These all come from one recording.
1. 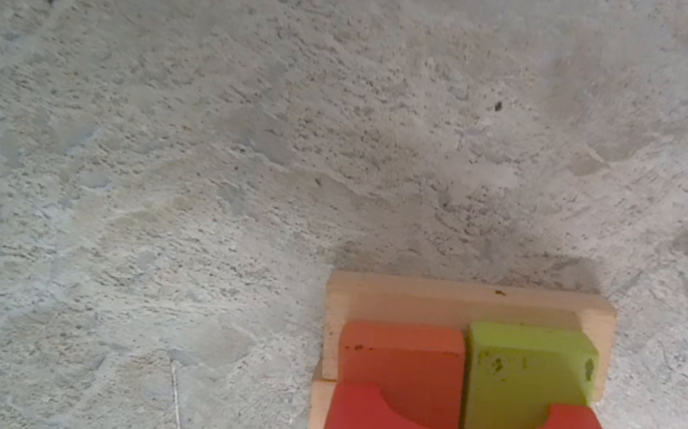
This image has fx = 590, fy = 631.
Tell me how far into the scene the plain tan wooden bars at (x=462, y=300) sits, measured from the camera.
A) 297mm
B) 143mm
B) 143mm
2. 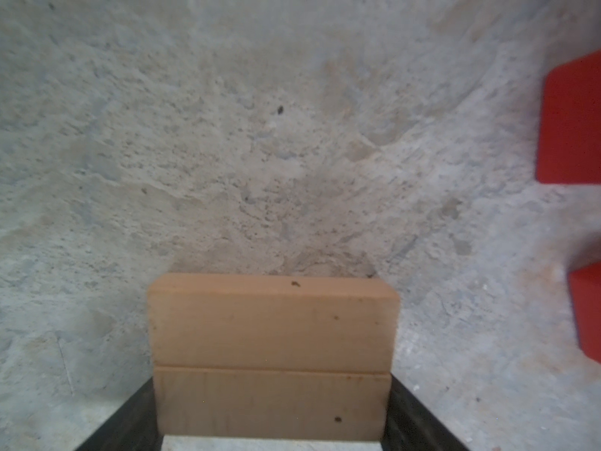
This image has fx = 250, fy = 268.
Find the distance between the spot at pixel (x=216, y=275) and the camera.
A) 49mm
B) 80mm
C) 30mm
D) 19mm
B) 80mm
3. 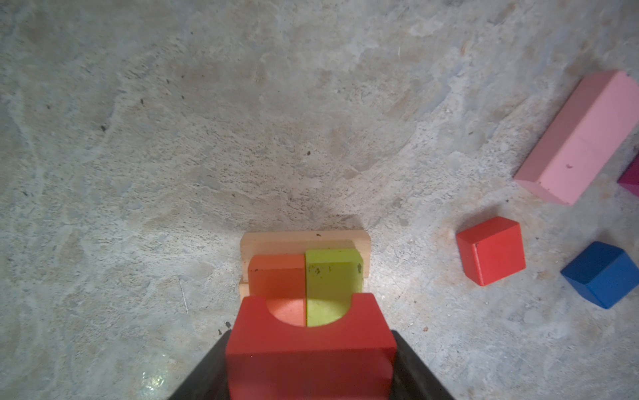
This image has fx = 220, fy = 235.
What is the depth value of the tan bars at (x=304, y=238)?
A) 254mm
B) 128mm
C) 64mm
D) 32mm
B) 128mm
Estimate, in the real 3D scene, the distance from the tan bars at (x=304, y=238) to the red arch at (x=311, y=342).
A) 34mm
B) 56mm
B) 56mm
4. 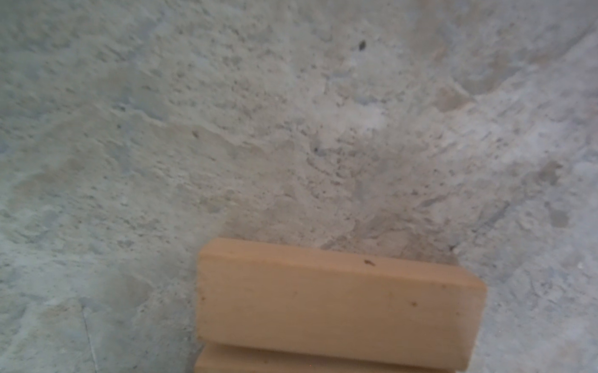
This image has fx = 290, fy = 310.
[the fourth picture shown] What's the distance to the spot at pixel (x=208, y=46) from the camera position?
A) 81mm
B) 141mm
A) 81mm
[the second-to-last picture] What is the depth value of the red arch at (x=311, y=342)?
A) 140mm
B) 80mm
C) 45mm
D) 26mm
B) 80mm
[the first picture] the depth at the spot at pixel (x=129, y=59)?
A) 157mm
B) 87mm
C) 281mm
A) 157mm
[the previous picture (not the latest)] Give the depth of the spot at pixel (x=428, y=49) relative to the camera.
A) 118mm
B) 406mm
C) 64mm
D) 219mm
A) 118mm
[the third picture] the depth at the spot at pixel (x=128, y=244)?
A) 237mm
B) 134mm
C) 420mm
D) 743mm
B) 134mm
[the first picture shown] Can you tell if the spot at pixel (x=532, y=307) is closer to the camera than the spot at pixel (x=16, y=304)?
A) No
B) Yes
B) Yes
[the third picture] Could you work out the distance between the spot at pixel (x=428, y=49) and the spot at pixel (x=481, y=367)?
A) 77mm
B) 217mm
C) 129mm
B) 217mm
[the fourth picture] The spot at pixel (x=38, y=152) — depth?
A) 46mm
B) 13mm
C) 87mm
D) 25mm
C) 87mm
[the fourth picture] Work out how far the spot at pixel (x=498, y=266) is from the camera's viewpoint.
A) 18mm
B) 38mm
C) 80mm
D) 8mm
C) 80mm
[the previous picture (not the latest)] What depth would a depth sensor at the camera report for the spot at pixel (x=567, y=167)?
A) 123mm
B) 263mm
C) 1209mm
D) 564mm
A) 123mm
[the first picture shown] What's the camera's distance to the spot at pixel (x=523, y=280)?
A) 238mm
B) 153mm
B) 153mm
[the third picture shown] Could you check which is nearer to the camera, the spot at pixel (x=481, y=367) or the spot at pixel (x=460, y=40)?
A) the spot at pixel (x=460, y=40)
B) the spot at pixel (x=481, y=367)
A) the spot at pixel (x=460, y=40)
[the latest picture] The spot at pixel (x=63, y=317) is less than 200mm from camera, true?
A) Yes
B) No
A) Yes
